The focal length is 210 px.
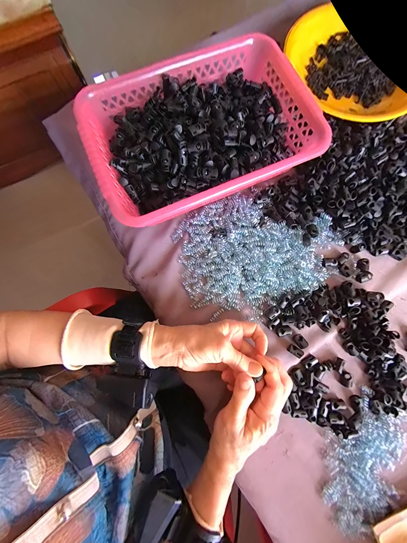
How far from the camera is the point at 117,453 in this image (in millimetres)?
224

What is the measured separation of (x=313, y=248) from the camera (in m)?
0.317

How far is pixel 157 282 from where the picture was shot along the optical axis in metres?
0.304

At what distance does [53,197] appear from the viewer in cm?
102.3

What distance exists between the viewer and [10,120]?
2.167ft

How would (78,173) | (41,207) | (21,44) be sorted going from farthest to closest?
(41,207) > (21,44) > (78,173)

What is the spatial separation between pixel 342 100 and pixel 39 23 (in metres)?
0.689

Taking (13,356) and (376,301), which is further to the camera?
(376,301)

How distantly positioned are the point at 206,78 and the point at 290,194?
0.227 m

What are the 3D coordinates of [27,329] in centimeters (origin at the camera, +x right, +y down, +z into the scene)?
(-20.4, 6.7, 23.9)

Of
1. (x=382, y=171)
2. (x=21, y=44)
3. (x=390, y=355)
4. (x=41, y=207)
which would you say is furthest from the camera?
(x=41, y=207)

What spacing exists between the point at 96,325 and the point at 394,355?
0.394 meters

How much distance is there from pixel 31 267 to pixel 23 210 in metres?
0.410

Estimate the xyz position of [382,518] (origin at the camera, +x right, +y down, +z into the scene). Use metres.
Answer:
(0.219, 0.302, 0.252)

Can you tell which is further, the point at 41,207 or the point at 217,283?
the point at 41,207

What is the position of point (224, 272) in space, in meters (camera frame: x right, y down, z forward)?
(0.031, 0.001, 0.302)

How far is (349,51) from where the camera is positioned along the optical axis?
38.0 centimetres

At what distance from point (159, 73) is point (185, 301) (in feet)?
1.082

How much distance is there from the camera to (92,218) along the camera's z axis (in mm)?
1300

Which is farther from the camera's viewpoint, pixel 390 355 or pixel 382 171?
pixel 382 171

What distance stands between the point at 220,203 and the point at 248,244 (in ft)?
0.267

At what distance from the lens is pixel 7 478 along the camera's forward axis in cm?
14.9

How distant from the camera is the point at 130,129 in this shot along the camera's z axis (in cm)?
28.7
